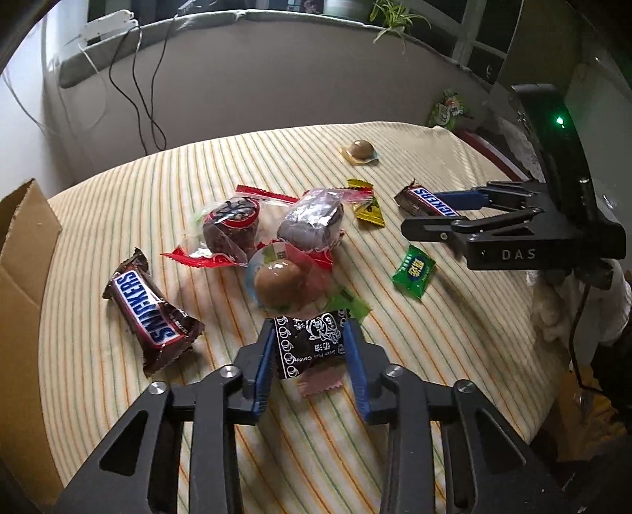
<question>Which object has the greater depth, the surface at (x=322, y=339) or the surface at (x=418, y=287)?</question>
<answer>The surface at (x=418, y=287).</answer>
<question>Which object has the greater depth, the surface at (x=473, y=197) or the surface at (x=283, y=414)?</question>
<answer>The surface at (x=473, y=197).</answer>
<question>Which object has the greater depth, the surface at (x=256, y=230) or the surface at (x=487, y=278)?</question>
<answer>The surface at (x=487, y=278).</answer>
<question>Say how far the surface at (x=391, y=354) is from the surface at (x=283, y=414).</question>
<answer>Around 2.7 inches.</answer>
